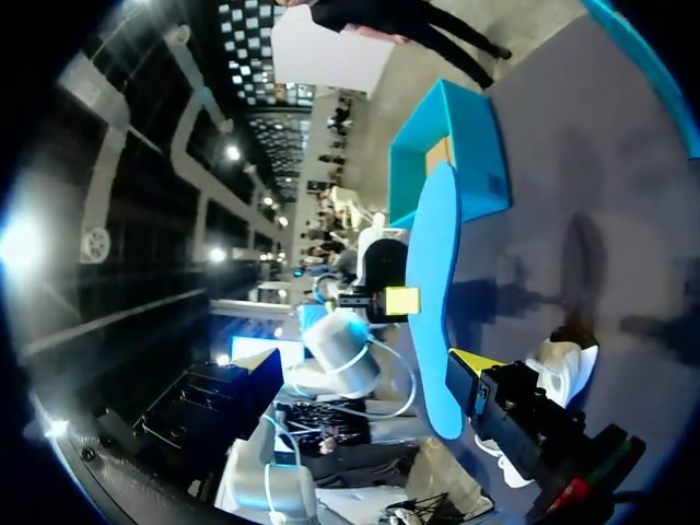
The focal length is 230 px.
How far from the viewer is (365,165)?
16.019 feet

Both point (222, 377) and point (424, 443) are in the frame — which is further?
point (424, 443)

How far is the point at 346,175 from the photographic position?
655.0 cm

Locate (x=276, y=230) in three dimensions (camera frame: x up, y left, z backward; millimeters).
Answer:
(1284, 2956, -7166)

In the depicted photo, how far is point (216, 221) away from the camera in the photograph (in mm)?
5645

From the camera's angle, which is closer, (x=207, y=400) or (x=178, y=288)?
(x=207, y=400)

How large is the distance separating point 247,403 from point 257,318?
22.662 feet

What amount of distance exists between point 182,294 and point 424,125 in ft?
20.962

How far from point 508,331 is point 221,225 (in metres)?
7.353

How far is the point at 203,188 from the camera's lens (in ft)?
16.021

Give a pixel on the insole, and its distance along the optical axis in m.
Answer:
[436, 294], 0.164 m

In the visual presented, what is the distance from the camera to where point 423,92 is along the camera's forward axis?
7.261 feet

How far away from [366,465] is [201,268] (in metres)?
6.148

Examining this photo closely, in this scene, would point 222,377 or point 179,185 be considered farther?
point 179,185

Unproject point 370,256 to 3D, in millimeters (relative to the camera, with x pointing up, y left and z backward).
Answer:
(16, -6, -304)

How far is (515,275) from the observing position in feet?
1.229

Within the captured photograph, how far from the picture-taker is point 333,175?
662.1 centimetres

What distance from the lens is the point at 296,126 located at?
19.990 feet
